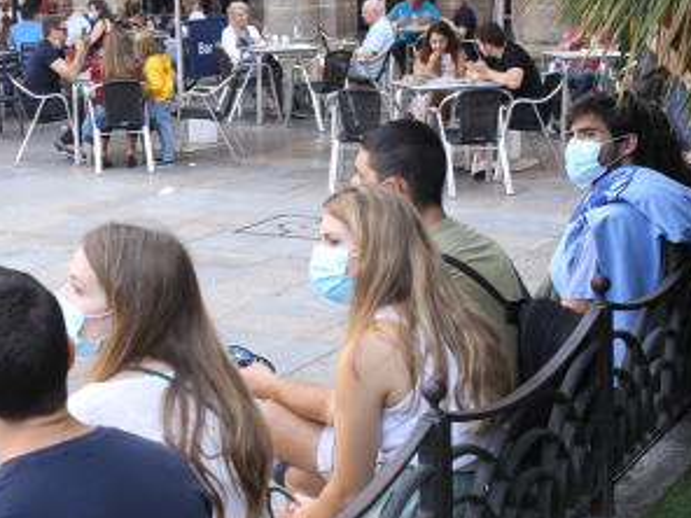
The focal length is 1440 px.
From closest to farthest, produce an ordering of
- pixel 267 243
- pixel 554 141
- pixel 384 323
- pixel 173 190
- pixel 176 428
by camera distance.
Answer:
pixel 176 428 → pixel 384 323 → pixel 267 243 → pixel 173 190 → pixel 554 141

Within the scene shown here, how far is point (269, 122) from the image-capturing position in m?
16.1

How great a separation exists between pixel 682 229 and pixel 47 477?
350 cm

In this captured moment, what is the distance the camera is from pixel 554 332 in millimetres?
4538

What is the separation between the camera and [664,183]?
5.37m

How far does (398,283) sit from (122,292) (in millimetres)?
893

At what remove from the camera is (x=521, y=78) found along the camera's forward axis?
11.6 meters

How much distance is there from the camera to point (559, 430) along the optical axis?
14.4 feet

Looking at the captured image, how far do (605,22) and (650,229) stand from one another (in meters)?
1.60

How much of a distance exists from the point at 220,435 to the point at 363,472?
80 cm

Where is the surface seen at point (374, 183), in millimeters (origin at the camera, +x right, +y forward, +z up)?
(81, 4206, 219)

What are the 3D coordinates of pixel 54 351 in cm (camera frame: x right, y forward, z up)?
(-52, 255, -17)

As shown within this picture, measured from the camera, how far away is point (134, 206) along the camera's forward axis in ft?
36.3

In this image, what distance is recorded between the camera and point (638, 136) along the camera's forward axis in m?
5.44

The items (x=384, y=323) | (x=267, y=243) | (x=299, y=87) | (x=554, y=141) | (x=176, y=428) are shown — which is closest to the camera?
(x=176, y=428)

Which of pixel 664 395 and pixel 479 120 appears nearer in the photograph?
pixel 664 395

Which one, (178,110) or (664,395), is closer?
(664,395)

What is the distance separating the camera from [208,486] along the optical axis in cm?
310

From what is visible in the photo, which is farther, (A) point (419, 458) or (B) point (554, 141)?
(B) point (554, 141)

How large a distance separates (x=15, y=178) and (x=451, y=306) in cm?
917

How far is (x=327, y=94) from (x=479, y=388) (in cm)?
1063

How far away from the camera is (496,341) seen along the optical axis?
13.5 ft

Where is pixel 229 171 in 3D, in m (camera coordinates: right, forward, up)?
(-1.02, 12.72, 0.78)
